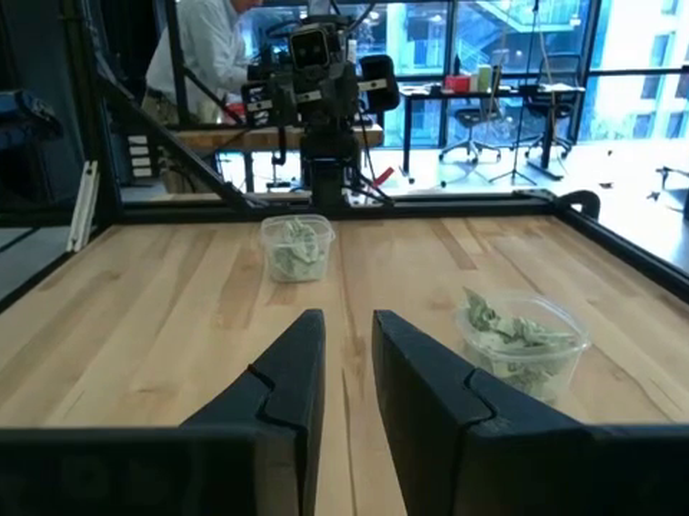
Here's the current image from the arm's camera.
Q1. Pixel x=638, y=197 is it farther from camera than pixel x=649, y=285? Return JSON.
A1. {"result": true}

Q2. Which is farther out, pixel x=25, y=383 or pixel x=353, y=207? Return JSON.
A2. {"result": "pixel x=353, y=207"}

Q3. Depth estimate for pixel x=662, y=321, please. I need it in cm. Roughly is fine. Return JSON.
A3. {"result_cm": 47}

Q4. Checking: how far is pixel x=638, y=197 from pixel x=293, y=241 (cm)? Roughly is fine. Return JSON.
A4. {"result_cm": 383}

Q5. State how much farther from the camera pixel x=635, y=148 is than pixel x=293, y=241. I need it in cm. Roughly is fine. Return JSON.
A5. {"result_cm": 402}

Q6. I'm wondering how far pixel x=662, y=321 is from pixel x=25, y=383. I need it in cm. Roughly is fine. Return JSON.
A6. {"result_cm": 58}

